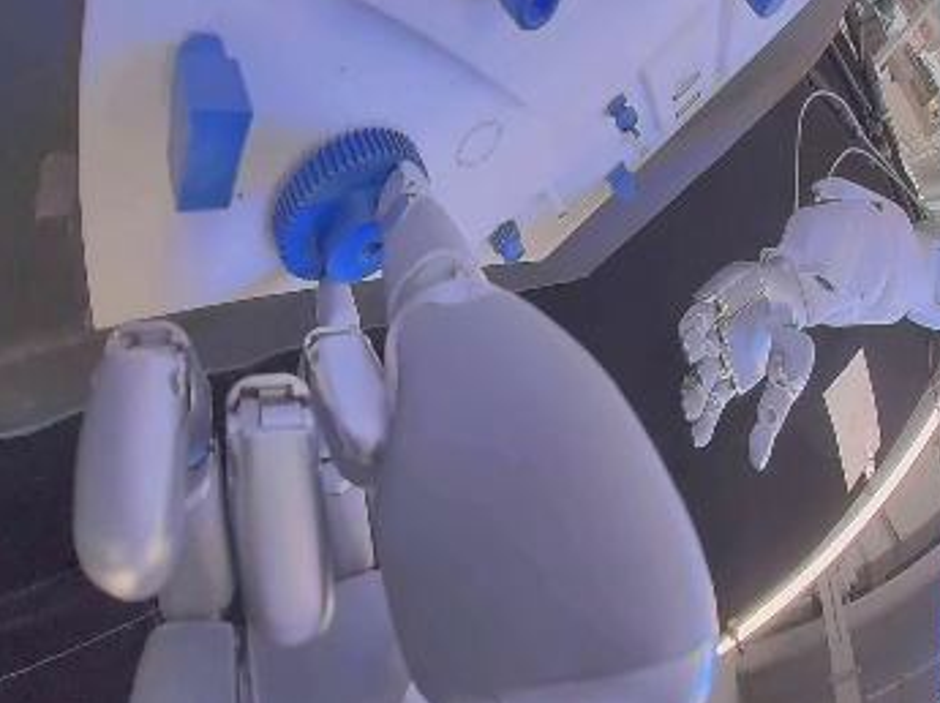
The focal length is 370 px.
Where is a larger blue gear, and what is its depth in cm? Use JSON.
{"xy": [325, 216], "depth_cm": 11.6}
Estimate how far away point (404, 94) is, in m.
0.108
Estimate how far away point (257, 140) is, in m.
0.090
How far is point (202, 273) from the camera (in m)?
0.120
